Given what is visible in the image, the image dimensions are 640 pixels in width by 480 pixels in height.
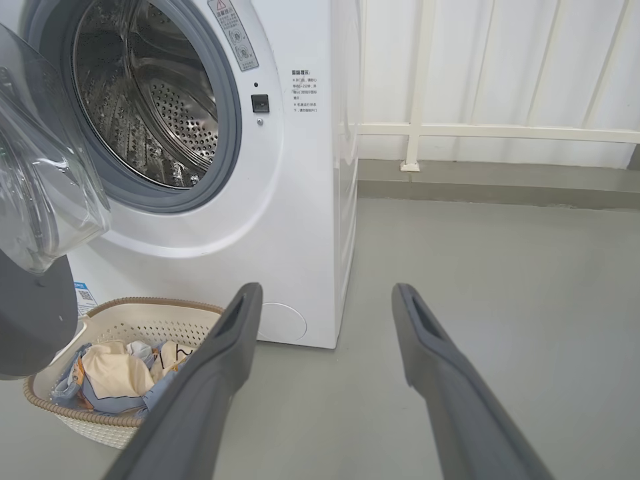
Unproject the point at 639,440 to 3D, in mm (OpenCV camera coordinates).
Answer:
(463, 291, 459)

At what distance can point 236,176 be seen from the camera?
0.464 m

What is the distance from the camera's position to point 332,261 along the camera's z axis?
48.9cm

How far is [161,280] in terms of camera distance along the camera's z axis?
58.1 centimetres

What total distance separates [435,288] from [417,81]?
2.266 ft

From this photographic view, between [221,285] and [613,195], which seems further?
[613,195]

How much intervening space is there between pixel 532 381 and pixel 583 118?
0.934 m

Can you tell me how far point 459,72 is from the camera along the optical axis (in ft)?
3.510

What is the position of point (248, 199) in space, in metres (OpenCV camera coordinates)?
(-0.104, -0.058, 0.477)

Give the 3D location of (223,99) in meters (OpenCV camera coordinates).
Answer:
(-0.118, -0.171, 0.400)

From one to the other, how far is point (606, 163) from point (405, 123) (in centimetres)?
76.1

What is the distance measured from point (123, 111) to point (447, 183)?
0.965m

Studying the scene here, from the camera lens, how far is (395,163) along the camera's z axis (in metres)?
1.281

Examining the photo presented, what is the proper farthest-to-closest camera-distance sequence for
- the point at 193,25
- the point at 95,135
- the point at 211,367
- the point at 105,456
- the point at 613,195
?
the point at 613,195 → the point at 95,135 → the point at 105,456 → the point at 193,25 → the point at 211,367

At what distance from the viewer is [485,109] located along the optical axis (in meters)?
1.110

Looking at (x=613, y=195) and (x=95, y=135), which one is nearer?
(x=95, y=135)

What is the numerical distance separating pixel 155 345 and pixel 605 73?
1.361 m

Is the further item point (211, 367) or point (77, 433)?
point (77, 433)

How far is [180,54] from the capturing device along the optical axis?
0.670 metres

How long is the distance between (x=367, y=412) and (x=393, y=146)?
3.206 feet

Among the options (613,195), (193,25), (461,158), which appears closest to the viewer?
(193,25)

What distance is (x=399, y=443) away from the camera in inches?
18.79

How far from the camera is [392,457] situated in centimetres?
46.0
